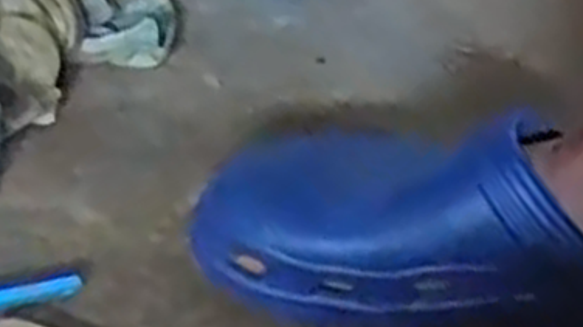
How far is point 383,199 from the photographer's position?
511 millimetres

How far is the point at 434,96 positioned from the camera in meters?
0.69

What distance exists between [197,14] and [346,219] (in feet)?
0.79

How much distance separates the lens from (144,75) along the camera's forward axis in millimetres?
665

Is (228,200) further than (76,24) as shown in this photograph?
No

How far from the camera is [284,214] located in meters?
0.51

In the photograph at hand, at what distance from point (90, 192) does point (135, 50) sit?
0.365 ft

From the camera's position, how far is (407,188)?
510mm

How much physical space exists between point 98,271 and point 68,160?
0.09 m

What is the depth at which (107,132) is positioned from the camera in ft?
2.05

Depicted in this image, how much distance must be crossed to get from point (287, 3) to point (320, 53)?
0.177 feet

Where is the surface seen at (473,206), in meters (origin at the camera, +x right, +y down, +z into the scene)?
(0.075, 0.018, 0.506)

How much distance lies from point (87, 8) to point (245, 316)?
22.0cm

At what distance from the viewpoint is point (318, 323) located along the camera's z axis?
514 millimetres

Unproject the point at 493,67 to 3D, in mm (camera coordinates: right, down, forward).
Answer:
(117, -56, 713)

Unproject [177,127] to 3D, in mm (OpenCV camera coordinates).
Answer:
(-59, -19, 637)

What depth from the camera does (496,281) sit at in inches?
20.21

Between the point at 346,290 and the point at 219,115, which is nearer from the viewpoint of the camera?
the point at 346,290

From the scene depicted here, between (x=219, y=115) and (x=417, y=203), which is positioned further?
(x=219, y=115)

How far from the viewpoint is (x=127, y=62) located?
66.6 cm

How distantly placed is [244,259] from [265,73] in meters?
0.20
